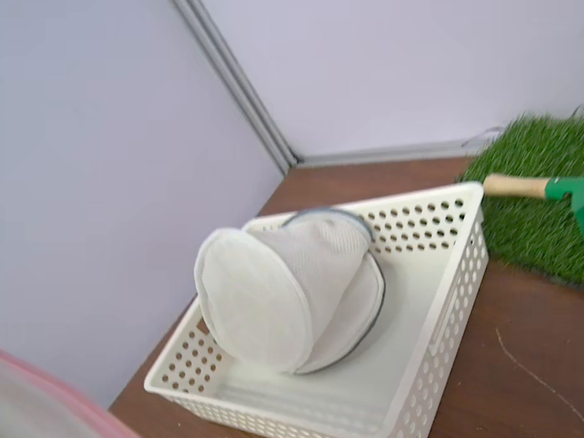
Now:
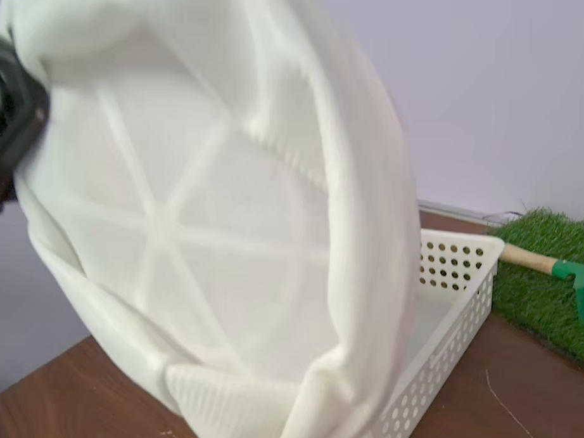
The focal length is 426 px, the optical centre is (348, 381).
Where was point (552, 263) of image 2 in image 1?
[544, 184]
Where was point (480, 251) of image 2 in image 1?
[459, 203]
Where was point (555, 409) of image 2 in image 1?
[579, 355]
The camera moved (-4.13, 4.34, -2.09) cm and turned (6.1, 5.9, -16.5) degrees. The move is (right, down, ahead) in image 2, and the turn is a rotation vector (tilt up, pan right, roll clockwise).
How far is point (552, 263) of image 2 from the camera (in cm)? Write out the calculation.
Match in image 1: (544, 184)
Lens distortion: small, but non-square pixels can throw off triangulation
Estimated depth ≈ 47.7 cm
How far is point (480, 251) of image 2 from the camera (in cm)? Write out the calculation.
Match in image 1: (459, 203)
Lens distortion: small, but non-square pixels can throw off triangulation
Estimated depth ≈ 45.4 cm
